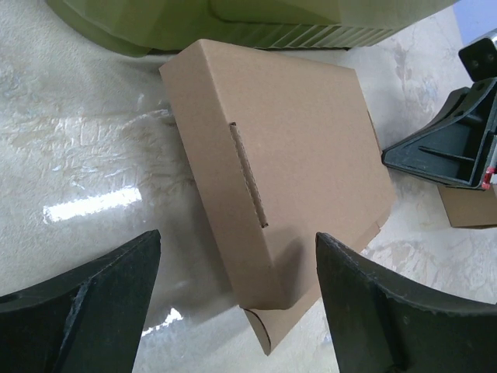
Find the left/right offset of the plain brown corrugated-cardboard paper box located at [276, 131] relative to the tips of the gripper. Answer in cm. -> right by 2.1 centimetres
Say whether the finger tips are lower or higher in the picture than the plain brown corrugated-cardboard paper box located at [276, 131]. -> lower
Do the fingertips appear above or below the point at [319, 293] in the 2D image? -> above
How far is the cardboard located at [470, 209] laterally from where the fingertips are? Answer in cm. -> right by 29.3 centimetres
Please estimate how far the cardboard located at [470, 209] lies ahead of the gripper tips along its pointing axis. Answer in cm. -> approximately 15.8 centimetres
